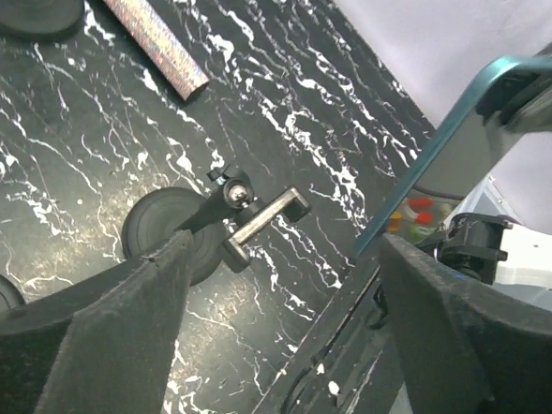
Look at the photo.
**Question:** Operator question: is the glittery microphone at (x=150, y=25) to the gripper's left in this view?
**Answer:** Yes

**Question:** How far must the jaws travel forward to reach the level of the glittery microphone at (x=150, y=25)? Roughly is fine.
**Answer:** 14 inches

